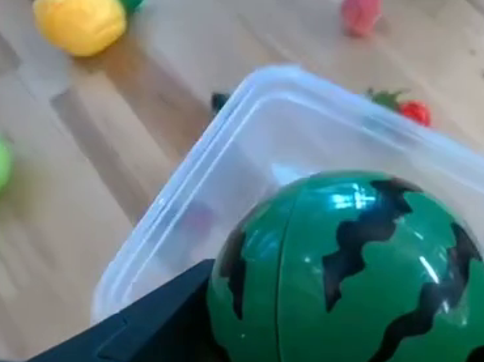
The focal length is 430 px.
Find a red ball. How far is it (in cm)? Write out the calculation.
Pixel: (361, 1)
Edges: (340, 12), (380, 12)
Apparent size = 380 - 340 = 40 px
True size ≈ 3.0 cm
Depth = focal length × true size / apparent size = 430 × 3.0 / 40 = 32.2 cm
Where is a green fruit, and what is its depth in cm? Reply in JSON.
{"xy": [356, 302], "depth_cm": 7.0}
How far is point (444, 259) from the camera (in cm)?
7.5
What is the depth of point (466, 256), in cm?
7.8
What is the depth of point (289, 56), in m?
0.328
